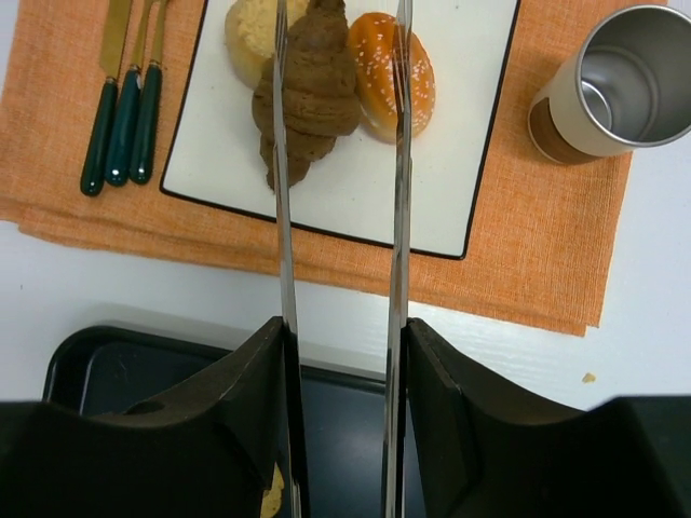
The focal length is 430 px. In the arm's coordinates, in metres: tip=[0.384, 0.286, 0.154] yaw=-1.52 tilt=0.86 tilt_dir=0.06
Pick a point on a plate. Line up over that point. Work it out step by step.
Plate: pixel (214, 167)
Going straight down, the gripper lands at: (348, 294)
Error right in the picture ≈ -0.094 m
Error up in the picture ≈ 0.090 m
Picture right, in the arm's axes = (cos(yaw), sin(yaw)) = (cos(-1.52), sin(-1.52)) = (0.051, -0.999)
Picture up, in the arm's axes = (-sin(yaw), cos(yaw)) = (0.999, 0.051)
Move = error right × picture right + error up × picture up = -0.094 × (0.051, -0.999) + 0.090 × (0.999, 0.051) = (0.085, 0.098) m
New position = tip + move = (0.384, 0.286) + (0.085, 0.098) = (0.469, 0.384) m
Distance to move = √(0.085² + 0.098²) = 0.130 m
Lined up before the move (within 0.02 m)? 0.130 ≥ 0.02, so no
